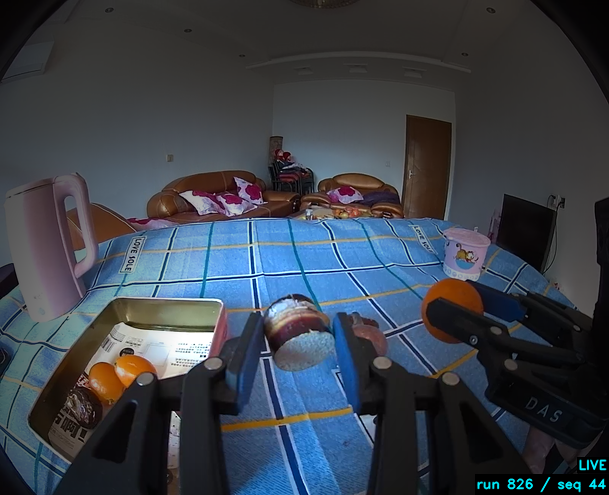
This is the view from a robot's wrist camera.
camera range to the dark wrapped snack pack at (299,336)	0.10 m
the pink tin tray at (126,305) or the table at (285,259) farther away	the table
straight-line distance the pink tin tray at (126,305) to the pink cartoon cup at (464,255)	0.53 m
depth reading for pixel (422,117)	3.16 m
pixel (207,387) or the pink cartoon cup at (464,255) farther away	the pink cartoon cup at (464,255)
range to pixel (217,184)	2.75 m
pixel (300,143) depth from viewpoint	4.07 m
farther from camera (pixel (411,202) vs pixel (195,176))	pixel (411,202)
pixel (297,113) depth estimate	3.88 m
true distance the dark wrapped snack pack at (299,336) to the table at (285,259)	0.29 m
